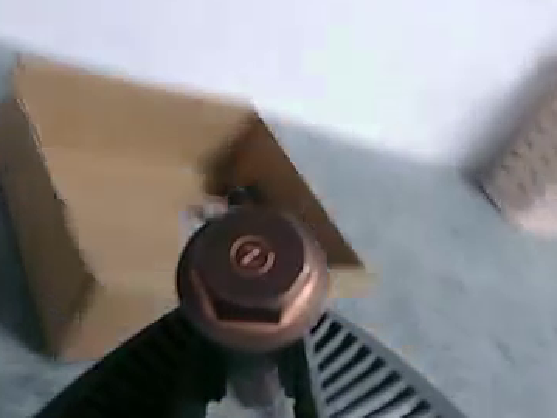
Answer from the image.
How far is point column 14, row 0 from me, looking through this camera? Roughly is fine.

17 in

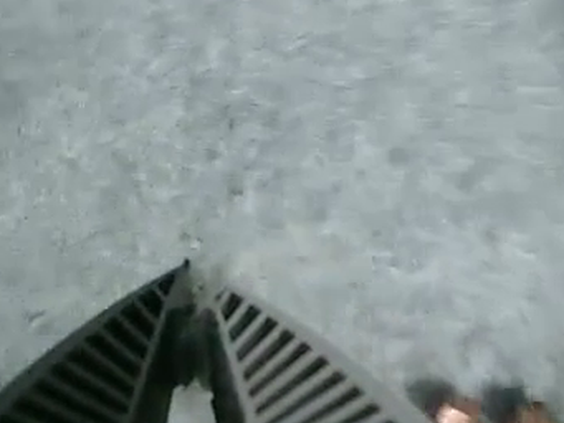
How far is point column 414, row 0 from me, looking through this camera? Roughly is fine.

12 in

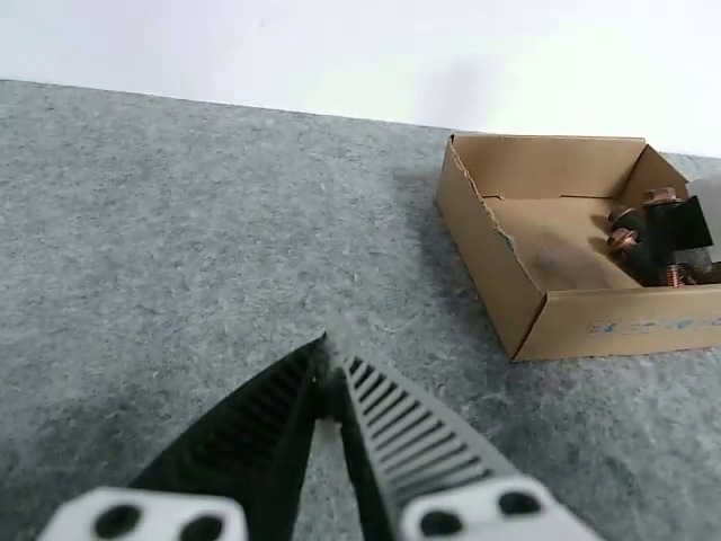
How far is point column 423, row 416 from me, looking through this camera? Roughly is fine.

4 in

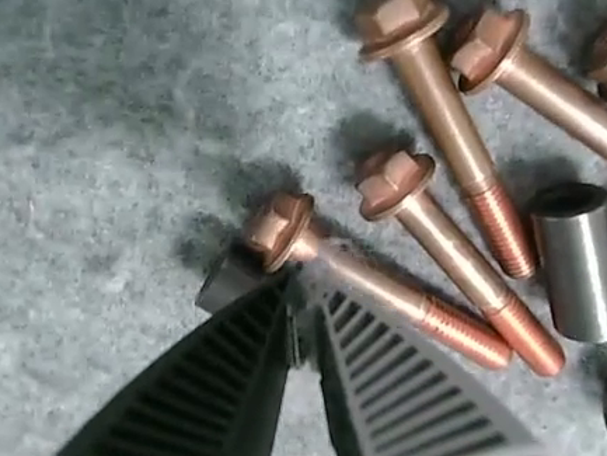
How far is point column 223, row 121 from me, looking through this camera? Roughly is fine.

6 in

